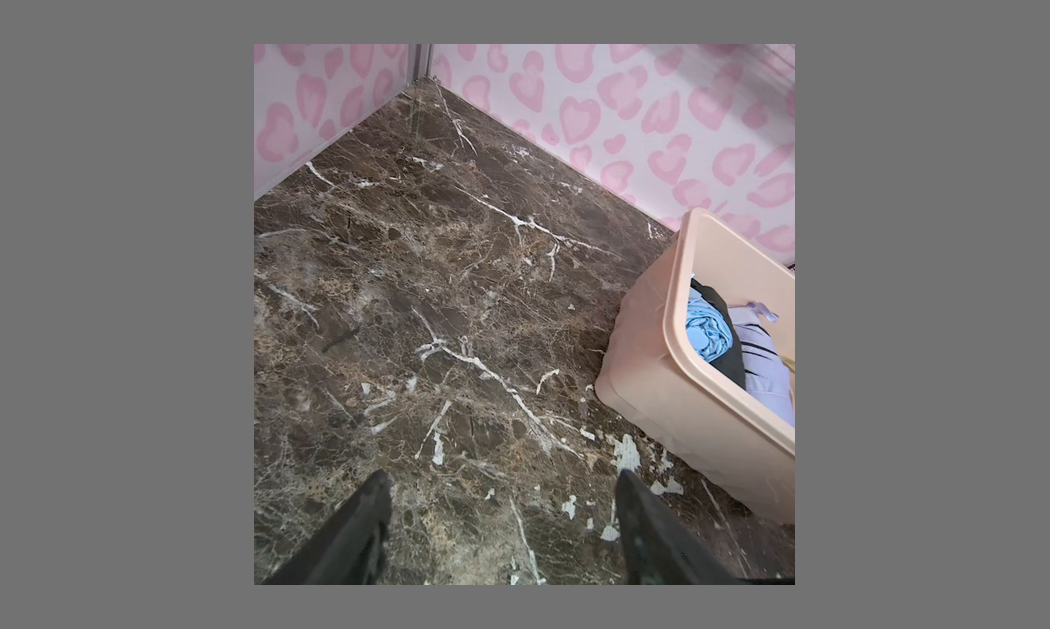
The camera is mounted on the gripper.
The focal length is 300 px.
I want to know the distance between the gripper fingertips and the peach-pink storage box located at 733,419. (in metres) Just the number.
0.240

